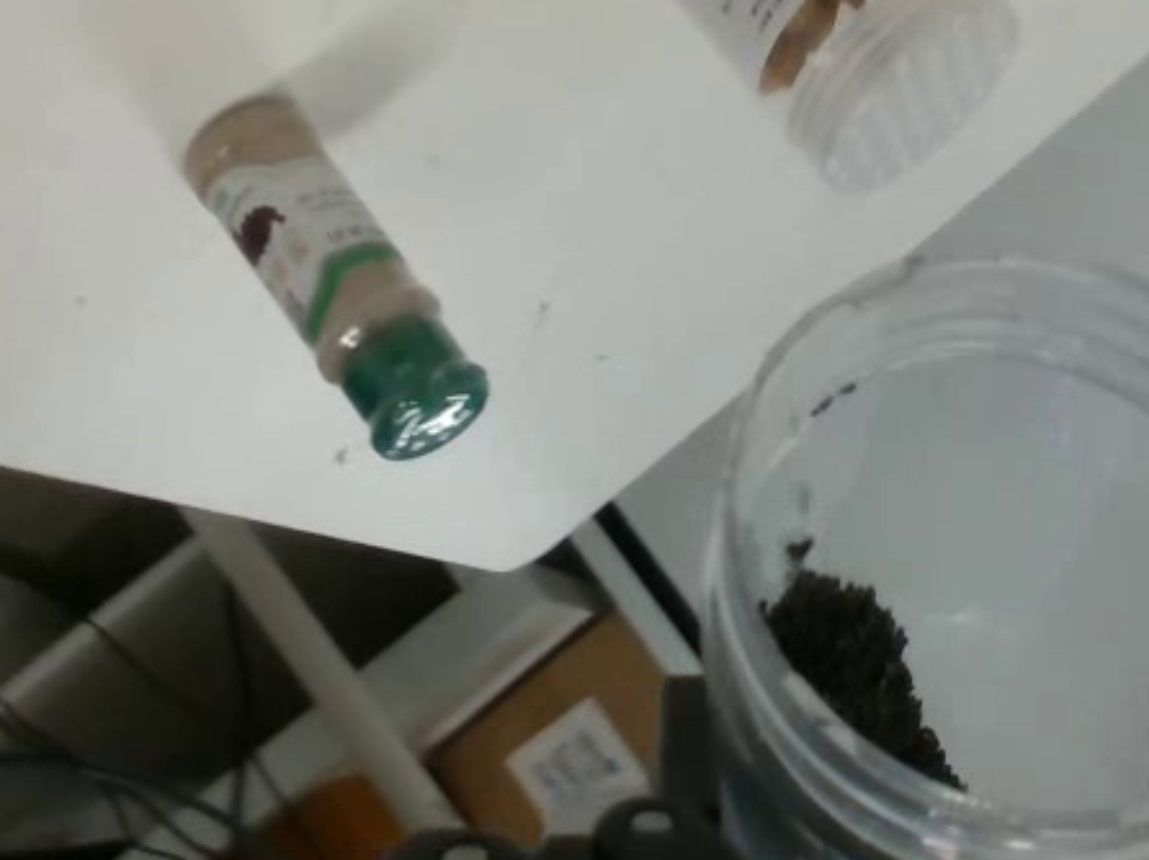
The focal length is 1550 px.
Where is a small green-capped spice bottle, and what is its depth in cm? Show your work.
Pixel: (372, 323)
Edge pixels: (224, 114), (451, 440)
Span in pixels = √((451 - 224)² + (440 - 114)²) = 397 px
True span ≈ 10.8 cm
Depth = focal length × true span / span in pixels = 1550 × 10.8 / 397 = 42.2 cm
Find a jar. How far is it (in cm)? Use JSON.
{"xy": [874, 47], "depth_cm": 38.6}
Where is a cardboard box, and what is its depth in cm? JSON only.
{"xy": [565, 747], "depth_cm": 139.4}
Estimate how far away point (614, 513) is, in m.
1.028
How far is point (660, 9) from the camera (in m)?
0.520
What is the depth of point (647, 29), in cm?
52.6
